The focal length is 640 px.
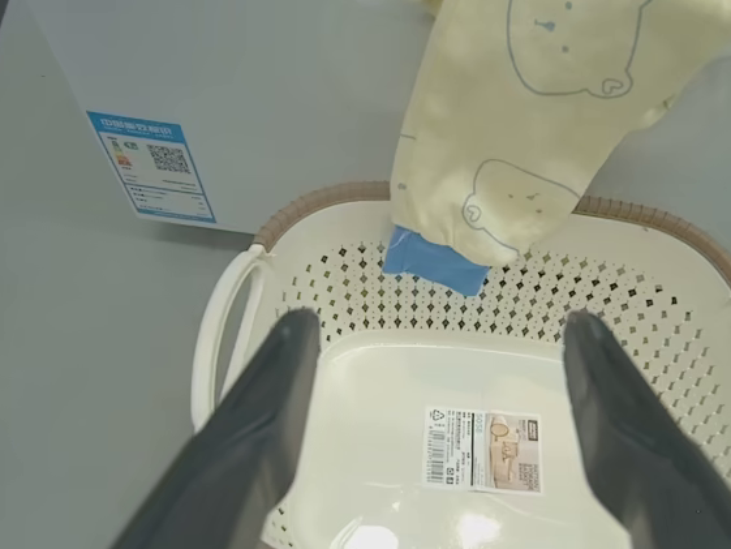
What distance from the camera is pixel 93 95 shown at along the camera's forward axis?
0.432 metres

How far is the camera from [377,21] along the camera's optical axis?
33.4 cm

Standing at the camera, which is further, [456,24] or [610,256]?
[610,256]

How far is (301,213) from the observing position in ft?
1.287

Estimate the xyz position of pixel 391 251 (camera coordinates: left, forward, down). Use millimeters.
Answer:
(-17, 412, -15)

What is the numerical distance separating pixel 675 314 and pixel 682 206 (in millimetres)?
72

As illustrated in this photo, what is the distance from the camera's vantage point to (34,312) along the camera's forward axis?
1.784 ft

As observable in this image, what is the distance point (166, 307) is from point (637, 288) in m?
0.364

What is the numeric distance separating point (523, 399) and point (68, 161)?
45.6 cm

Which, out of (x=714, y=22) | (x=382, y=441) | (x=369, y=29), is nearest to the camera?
(x=714, y=22)

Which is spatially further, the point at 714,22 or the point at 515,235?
the point at 515,235

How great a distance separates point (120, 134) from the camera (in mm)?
459

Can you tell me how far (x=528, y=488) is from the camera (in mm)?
432

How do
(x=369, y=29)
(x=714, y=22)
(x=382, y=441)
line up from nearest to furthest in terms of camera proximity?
(x=714, y=22), (x=369, y=29), (x=382, y=441)

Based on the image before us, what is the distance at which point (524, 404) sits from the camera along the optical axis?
469mm

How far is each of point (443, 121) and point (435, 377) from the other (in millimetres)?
215

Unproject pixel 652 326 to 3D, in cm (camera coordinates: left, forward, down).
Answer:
(-19.5, 42.1, 3.6)

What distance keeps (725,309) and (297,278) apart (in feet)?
0.864

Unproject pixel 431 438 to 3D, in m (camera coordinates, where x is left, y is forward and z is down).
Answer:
(-0.047, 0.457, 0.115)

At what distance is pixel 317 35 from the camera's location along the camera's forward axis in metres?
0.350

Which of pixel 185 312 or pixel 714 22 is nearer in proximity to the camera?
pixel 714 22

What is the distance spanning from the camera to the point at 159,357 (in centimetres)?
51.8

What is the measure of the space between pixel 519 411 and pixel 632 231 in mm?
159
